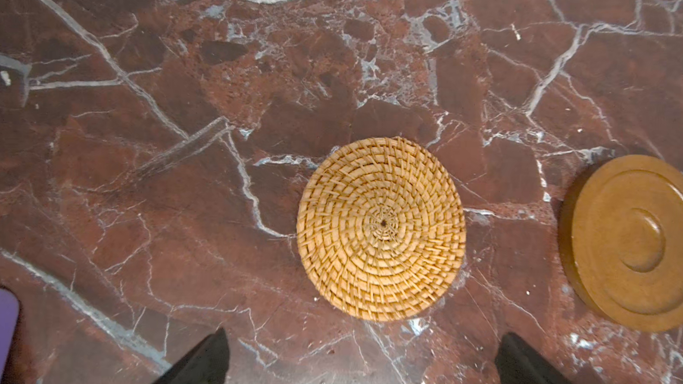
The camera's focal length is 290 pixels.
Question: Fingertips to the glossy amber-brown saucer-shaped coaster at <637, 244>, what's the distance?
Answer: Something like 218 mm.

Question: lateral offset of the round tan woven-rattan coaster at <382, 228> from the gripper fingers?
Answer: That's 14 mm to the right.

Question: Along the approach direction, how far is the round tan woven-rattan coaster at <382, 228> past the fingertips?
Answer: I'd say 89 mm.

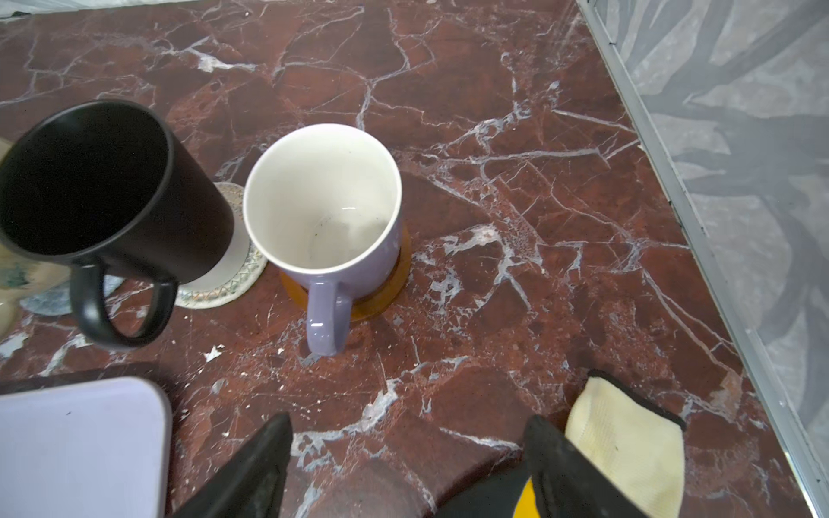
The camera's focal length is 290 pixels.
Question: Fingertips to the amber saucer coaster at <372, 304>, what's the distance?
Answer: Something like 135 mm.

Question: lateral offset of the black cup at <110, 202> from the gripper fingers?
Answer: That's 193 mm to the left.

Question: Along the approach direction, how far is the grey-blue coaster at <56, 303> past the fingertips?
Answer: I'd say 135 mm.

